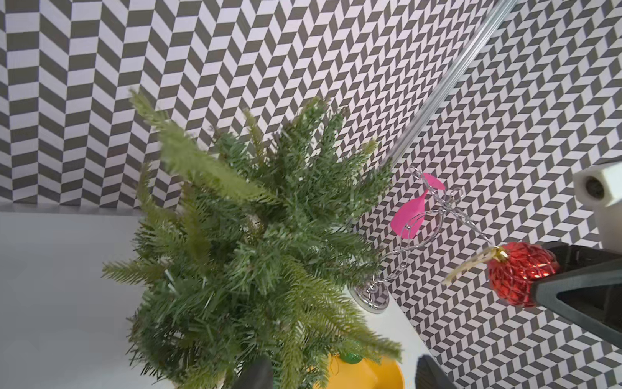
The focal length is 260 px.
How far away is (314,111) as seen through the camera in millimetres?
188

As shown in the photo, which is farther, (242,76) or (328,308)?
(242,76)

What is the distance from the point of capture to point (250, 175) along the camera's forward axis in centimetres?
22.6

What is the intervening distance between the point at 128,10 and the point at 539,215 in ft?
2.802

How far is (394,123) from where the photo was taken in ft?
2.546

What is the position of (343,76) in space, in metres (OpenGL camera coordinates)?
(0.076, 0.239, -0.579)

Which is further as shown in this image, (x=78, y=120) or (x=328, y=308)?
(x=78, y=120)

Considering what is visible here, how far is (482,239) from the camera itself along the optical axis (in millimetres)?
664

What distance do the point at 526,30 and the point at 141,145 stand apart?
898 millimetres

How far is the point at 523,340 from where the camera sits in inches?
22.64

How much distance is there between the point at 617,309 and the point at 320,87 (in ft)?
1.755

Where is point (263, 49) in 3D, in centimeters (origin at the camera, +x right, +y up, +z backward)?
(-7.7, 22.8, -46.4)

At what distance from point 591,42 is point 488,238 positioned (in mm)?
460

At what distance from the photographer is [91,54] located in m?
0.371

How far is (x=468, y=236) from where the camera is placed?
0.687 m

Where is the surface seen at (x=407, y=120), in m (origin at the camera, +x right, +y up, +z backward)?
(0.304, 0.211, -0.799)

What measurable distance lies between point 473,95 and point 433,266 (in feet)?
1.551

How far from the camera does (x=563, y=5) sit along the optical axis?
58.8 cm

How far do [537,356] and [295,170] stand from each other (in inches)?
29.70

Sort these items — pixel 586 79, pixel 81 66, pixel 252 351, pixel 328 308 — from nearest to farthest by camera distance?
pixel 328 308, pixel 252 351, pixel 81 66, pixel 586 79

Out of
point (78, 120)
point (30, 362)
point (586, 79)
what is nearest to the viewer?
point (30, 362)

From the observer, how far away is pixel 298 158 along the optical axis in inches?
8.21

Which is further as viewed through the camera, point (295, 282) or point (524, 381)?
point (524, 381)
